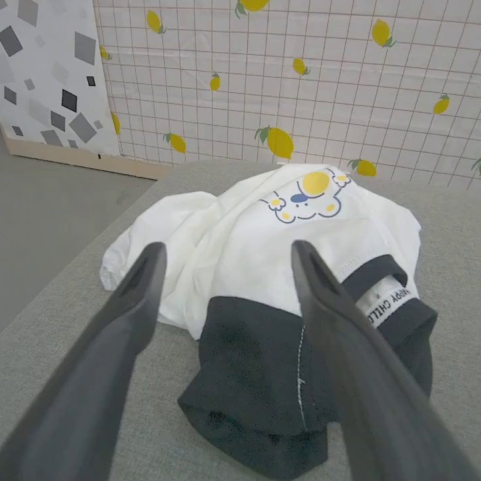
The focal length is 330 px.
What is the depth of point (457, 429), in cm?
18.9
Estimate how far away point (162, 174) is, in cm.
119.9
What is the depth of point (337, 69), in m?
0.845
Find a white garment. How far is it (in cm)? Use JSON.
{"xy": [227, 234], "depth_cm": 25.3}
